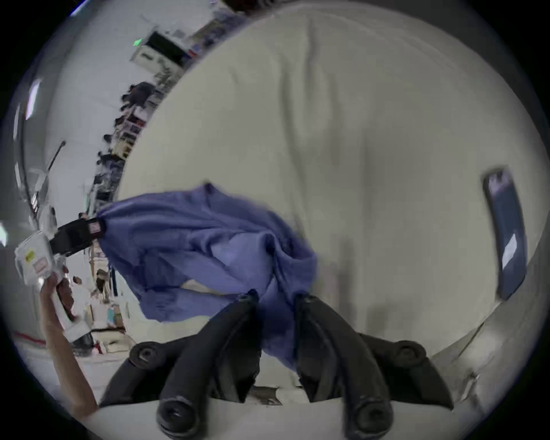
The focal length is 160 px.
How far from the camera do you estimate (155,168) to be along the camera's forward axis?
0.448 meters

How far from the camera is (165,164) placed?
399 millimetres

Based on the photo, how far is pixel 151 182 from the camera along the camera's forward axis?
450 millimetres

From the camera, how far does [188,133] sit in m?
0.358

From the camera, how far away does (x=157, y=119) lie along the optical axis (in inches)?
26.22

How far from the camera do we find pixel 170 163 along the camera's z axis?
378 millimetres

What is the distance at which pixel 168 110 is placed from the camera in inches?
22.16

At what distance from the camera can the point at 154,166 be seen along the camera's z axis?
46.2 centimetres
